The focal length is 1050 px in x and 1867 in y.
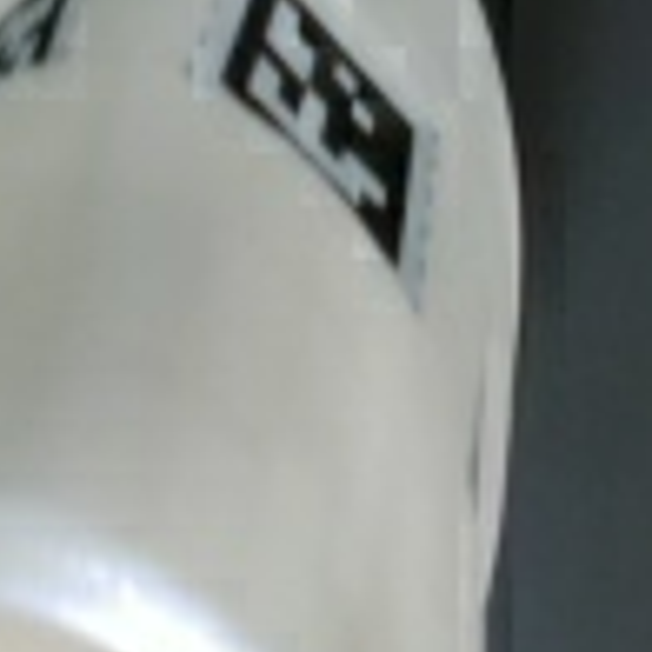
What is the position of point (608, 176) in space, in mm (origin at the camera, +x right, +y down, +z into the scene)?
(44, -13, 161)

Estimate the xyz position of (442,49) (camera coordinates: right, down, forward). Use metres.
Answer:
(0.015, -0.020, 0.132)

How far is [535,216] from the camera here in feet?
0.536

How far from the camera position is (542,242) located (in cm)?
16.4

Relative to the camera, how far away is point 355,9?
0.123m

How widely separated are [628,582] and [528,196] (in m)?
0.044

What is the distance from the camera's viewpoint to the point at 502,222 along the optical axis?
5.47 inches

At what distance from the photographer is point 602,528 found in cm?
17.4

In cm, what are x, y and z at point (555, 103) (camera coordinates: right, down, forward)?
(3.5, -1.9, 15.9)

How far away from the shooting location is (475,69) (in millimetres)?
139

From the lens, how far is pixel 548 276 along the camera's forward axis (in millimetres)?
165

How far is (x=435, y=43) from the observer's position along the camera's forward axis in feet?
0.432

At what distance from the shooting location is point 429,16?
13.2 centimetres
